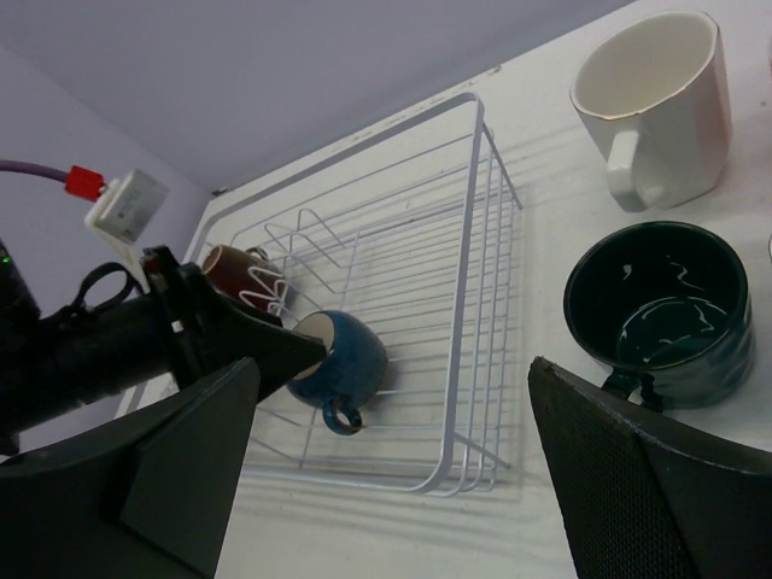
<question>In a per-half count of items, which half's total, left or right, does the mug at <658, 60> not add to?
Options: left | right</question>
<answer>left</answer>
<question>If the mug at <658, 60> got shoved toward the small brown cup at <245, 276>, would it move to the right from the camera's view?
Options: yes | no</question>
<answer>no</answer>
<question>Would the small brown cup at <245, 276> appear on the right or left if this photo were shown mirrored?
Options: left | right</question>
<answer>right</answer>
